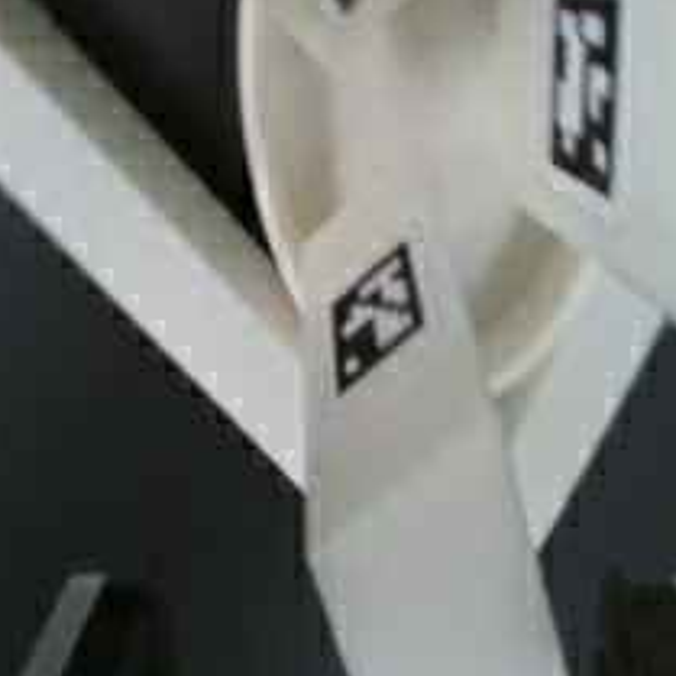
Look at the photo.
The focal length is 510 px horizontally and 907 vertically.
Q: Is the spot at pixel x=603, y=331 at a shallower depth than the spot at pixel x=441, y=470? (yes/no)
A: no
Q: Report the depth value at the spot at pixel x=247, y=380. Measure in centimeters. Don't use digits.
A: fifteen centimetres
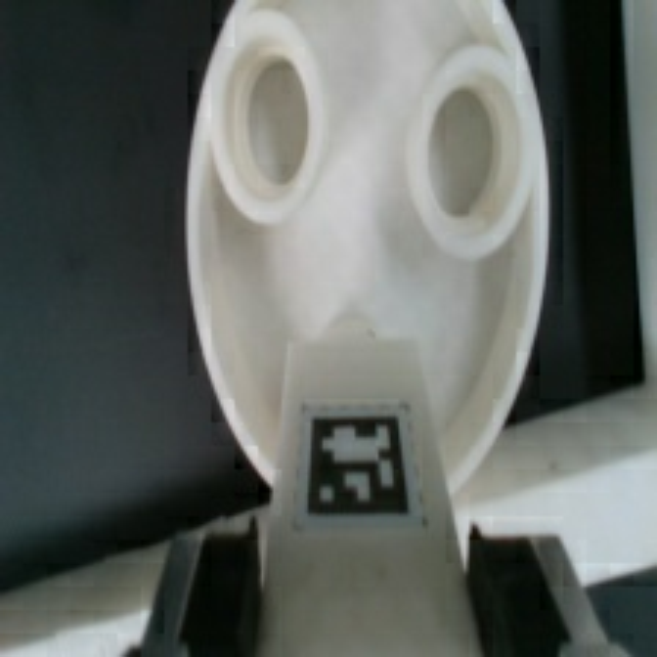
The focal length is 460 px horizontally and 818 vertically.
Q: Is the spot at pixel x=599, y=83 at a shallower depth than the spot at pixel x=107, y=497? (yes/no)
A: yes
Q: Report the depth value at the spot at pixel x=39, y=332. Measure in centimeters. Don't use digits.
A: eighteen centimetres
